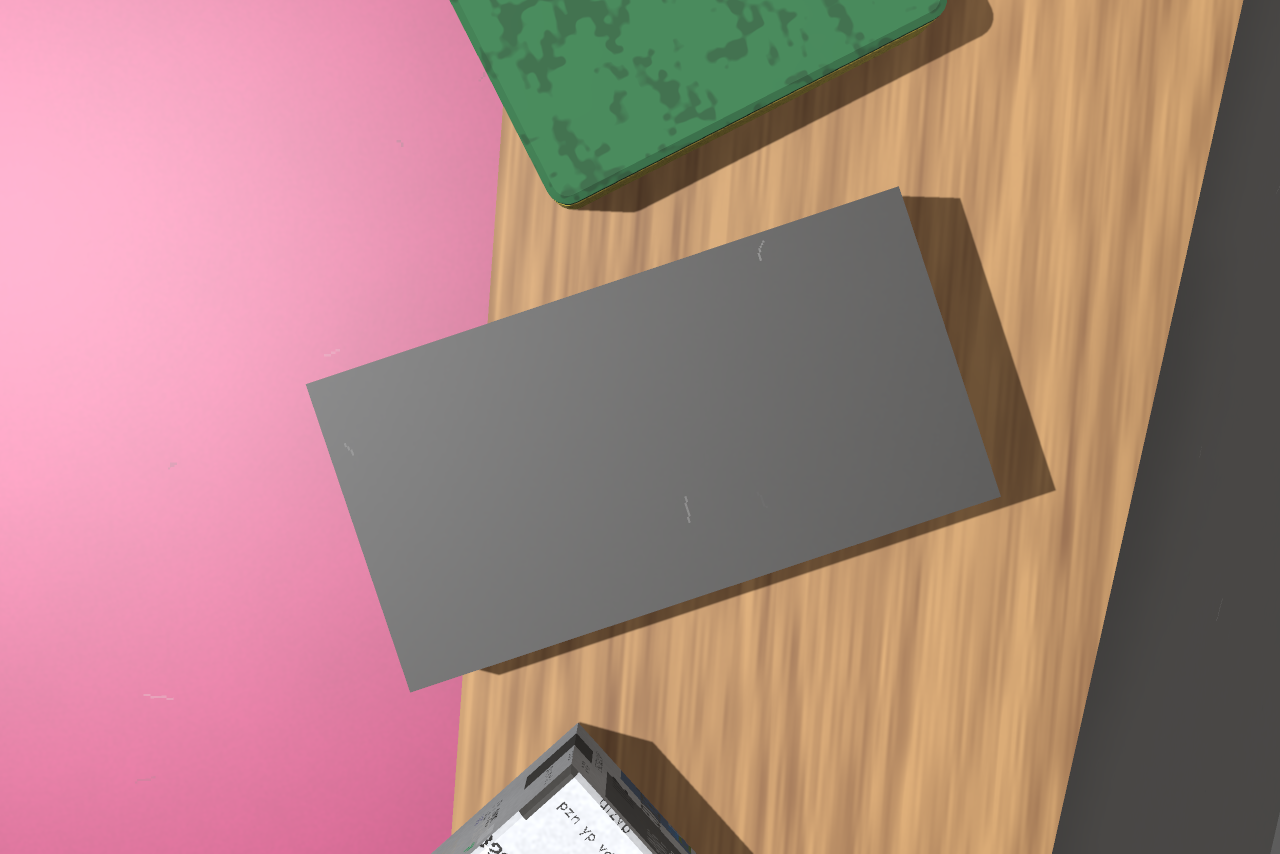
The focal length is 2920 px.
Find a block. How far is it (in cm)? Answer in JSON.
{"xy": [654, 439], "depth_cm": 37.4}
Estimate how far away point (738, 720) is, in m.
0.411
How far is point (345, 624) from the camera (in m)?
0.413
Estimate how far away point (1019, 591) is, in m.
0.410
